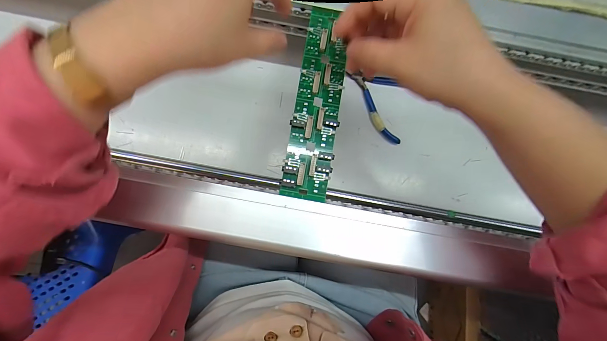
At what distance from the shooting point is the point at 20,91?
122 millimetres

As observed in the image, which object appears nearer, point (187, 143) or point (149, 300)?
point (149, 300)

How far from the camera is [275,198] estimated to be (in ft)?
0.843

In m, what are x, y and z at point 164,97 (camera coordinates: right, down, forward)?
(-0.175, -0.093, 0.360)

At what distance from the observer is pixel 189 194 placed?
0.250 m

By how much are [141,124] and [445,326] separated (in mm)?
1010

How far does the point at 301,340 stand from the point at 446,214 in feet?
0.680

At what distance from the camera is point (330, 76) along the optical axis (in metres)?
0.277

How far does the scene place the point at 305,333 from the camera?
0.886ft

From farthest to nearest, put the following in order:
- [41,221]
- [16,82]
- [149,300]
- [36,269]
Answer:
[36,269] > [149,300] > [41,221] > [16,82]

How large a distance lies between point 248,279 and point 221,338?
13.2 centimetres

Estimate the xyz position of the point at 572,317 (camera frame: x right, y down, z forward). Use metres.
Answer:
(0.180, 0.098, 0.203)

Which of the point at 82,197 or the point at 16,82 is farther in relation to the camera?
the point at 82,197

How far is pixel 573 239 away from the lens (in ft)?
0.590

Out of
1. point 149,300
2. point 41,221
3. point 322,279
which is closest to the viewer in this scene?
point 41,221

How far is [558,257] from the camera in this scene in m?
0.191

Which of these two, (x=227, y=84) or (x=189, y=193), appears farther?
(x=227, y=84)

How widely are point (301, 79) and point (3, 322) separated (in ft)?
0.915

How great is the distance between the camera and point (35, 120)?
12.6 centimetres

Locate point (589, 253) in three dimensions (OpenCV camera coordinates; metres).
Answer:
(0.161, 0.047, 0.171)

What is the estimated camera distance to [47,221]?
15.2cm

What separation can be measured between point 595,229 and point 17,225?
30.4cm

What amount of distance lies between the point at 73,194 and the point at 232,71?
251 mm
